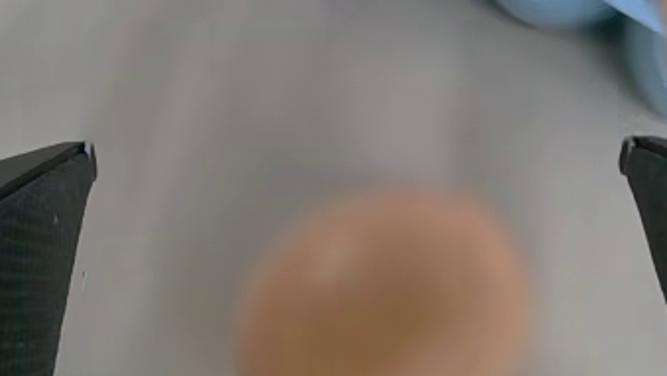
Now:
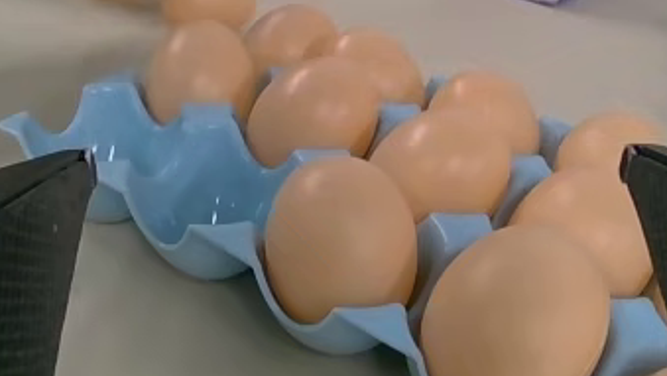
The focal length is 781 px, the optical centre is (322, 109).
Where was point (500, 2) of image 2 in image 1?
out of view
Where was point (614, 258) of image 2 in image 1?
out of view
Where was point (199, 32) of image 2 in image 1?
out of view
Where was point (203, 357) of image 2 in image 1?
out of view
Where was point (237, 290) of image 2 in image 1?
out of view
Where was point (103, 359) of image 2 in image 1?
out of view
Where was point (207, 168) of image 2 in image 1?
out of view
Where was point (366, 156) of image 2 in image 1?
out of view
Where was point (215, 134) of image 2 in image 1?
out of view
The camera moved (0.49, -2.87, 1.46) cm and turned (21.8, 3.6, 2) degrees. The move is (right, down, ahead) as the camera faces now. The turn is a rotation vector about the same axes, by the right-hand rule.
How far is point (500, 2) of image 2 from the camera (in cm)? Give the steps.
Match in image 1: out of view, so can't triangulate
Estimated depth ≈ 54.7 cm
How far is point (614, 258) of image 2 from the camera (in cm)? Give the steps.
Match in image 1: out of view, so can't triangulate
Estimated depth ≈ 21.1 cm
